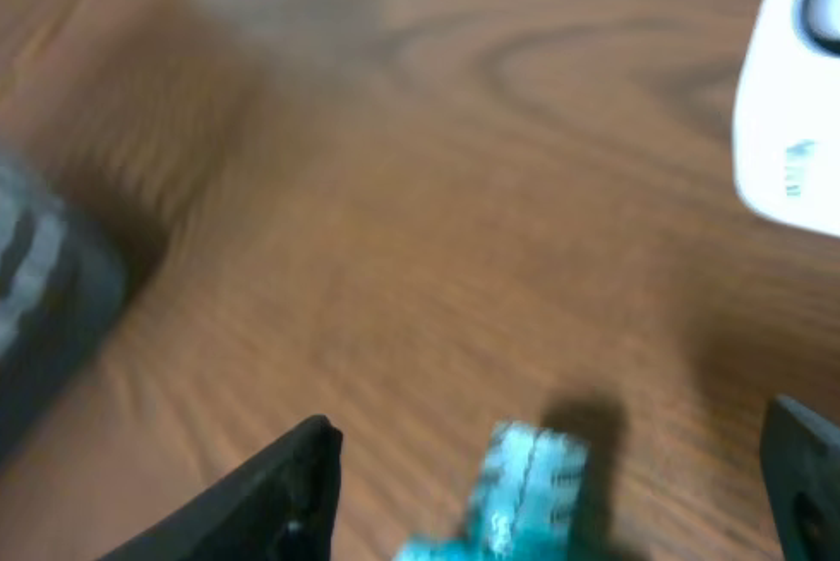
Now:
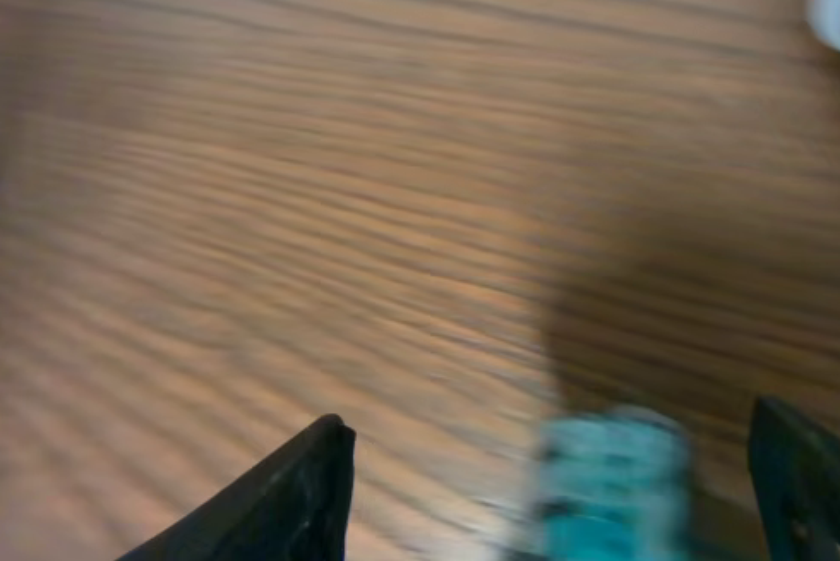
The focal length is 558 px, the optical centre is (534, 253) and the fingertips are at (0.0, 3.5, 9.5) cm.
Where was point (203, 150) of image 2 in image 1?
[334, 210]
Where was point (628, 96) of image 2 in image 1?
[618, 220]
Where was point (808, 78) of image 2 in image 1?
[741, 227]
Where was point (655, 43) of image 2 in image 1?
[644, 187]
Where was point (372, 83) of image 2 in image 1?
[454, 180]
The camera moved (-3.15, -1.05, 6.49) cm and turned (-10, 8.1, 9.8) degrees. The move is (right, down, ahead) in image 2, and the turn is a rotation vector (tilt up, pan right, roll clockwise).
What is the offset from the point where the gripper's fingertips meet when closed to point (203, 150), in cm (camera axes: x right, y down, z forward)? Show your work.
In image 1: (334, 210)
Lens distortion: small, but the point shifts too little to triangulate reliably
Depth by eye ≈ 21.3 cm
Right of the camera ≈ -12.8 cm
Down from the camera ≈ -4.0 cm
From the fingertips = (right, down, depth) - fingertips = (-12.8, -4.0, 21.3) - (0.0, 3.5, 9.5) = (-12.8, -7.5, 11.8) cm
Between the fingers? no
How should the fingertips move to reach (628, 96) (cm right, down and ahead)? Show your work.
In image 1: (618, 220)
Lens distortion: small
Corrected for the turn = (618, 220) rotated by (10, -8.1, -9.8) degrees = (525, 114)
Shift in x = 525 - 628 = -103 px
Pixels from centre = 525 - 534 = -9 px
Depth = (focal length * move right - pixels from centre * move ahead) / shift = (558 * (-3.15) - (-9) * 6.49) / (-103) = (-1757.7 - (-58.41)) / (-103) = -1699.29 / (-103) = 16.5 cm
Right of the camera = (x - centre x) * depth / focal length = (628 - 534) * 16.5 / 558 = 2.8 cm
Down from the camera = (y - centre y) * depth / focal length = (96 - 253) * 16.5 / 558 = -4.6 cm
From the fingertips = (right, down, depth) - fingertips = (2.8, -4.6, 16.5) - (0.0, 3.5, 9.5) = (2.8, -8.1, 7.0) cm
Between the fingers? no
